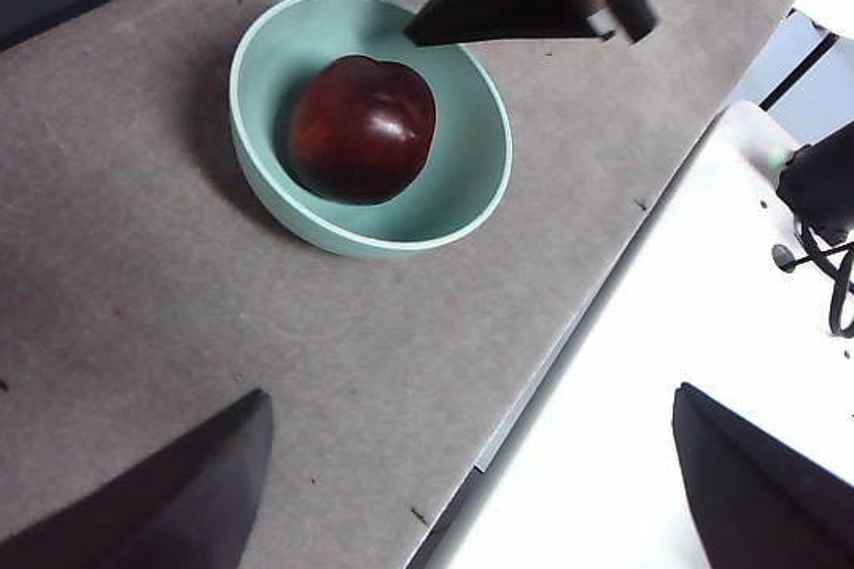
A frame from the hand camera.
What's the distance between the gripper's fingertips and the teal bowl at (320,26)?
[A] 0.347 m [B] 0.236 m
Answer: B
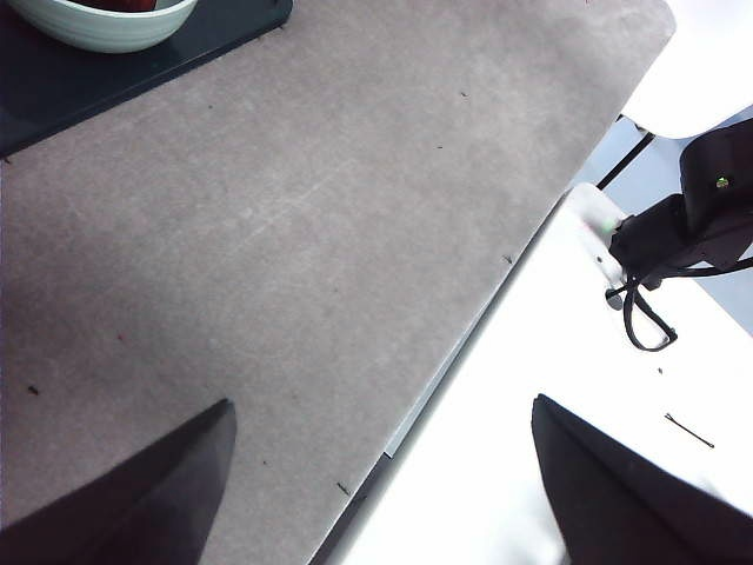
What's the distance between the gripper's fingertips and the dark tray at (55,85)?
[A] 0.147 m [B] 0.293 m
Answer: B
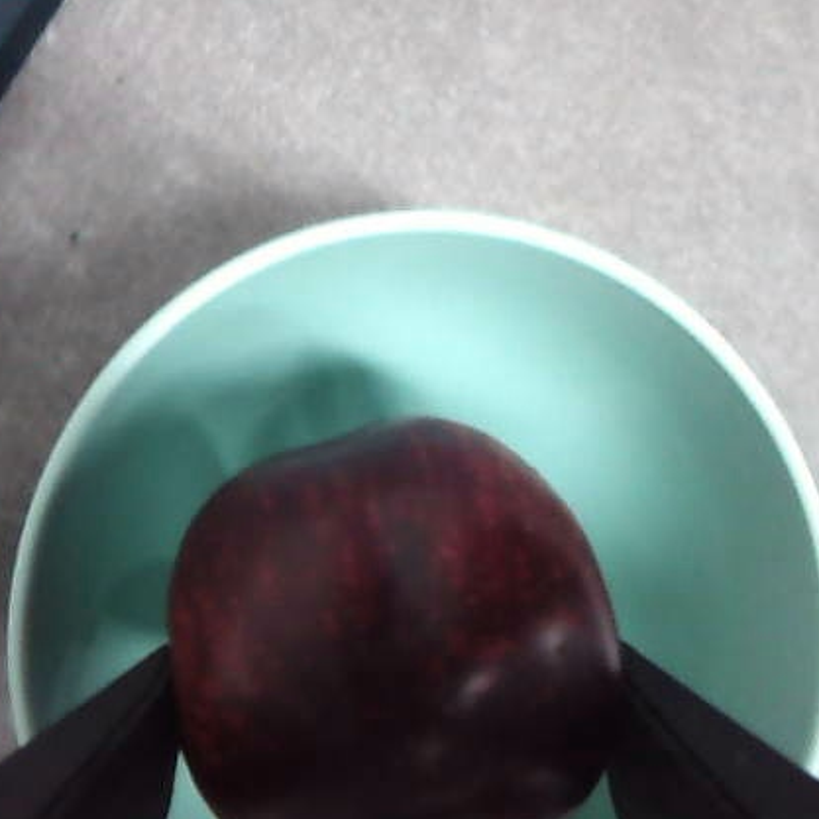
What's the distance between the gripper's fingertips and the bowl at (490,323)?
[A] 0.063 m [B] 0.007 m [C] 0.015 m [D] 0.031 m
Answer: A
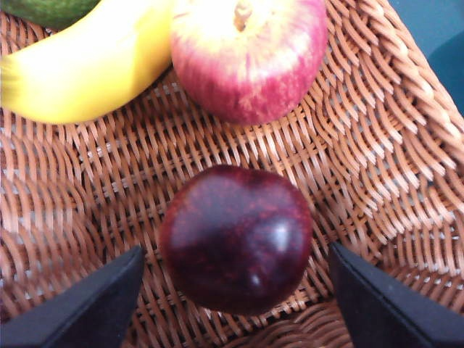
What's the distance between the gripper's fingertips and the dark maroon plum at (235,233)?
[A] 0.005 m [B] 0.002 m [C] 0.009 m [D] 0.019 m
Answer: D
